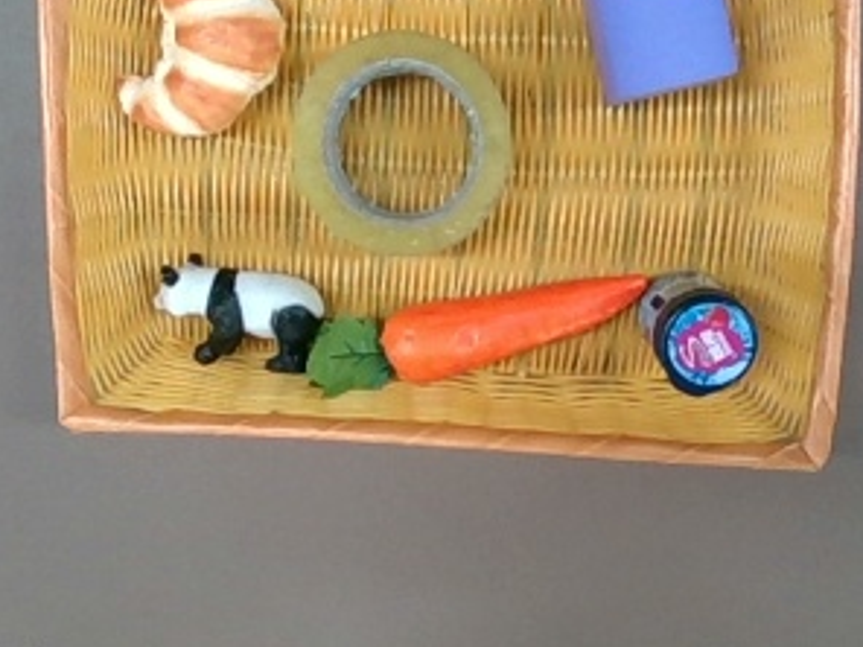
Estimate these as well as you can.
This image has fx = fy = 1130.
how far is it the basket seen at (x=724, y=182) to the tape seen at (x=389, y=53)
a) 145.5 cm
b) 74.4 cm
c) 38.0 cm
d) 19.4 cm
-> d
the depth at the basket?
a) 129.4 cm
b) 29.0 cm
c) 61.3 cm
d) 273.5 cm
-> c
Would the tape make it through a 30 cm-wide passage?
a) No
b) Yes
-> b
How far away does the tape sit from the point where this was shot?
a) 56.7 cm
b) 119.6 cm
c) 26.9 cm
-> a
